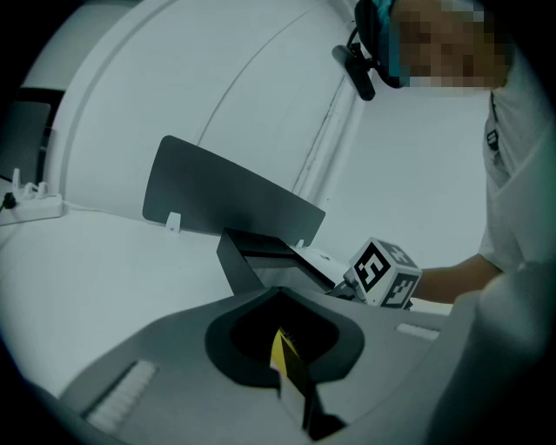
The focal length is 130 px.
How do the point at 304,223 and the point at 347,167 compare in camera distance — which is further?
the point at 347,167

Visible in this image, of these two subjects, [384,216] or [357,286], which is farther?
[384,216]

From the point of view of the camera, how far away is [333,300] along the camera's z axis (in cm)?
7.3

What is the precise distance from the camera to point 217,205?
390 millimetres

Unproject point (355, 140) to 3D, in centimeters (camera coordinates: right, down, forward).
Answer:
(61.2, -64.9, 85.0)

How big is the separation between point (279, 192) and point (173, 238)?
39.0 centimetres

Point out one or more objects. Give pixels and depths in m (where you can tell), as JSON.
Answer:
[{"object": "dark upright panel", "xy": [227, 196], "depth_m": 0.396}, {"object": "white power strip", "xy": [30, 208]}]

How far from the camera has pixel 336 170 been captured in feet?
2.541

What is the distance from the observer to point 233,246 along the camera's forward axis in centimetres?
26.7

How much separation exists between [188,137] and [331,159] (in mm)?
820

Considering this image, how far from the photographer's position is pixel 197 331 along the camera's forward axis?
38 millimetres

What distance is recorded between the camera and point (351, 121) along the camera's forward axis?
0.747 meters

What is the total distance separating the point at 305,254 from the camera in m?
0.683

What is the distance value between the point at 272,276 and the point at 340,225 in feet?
2.544

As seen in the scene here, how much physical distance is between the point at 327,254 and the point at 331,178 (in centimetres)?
52.5

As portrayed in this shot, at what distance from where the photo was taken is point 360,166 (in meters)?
0.817

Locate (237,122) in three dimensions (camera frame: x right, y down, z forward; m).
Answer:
(-0.155, -0.387, 0.423)

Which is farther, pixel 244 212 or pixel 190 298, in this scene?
pixel 244 212
